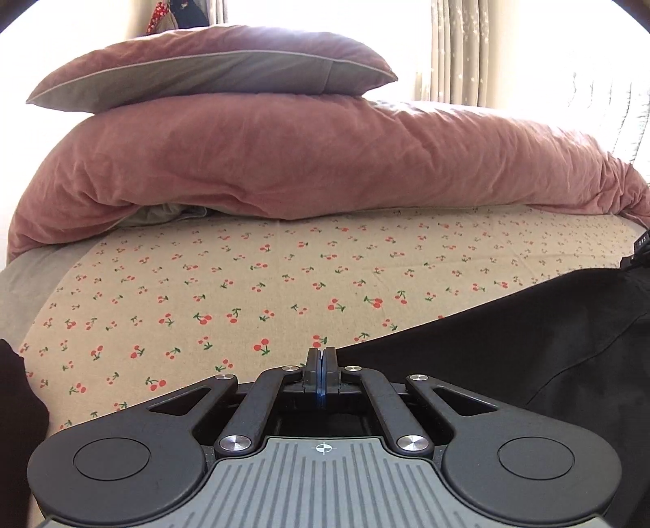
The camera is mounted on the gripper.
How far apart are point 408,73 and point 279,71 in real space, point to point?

189.9 centimetres

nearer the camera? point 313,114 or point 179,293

Point 179,293

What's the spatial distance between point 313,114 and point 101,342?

36.0 centimetres

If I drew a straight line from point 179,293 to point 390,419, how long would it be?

25.4 centimetres

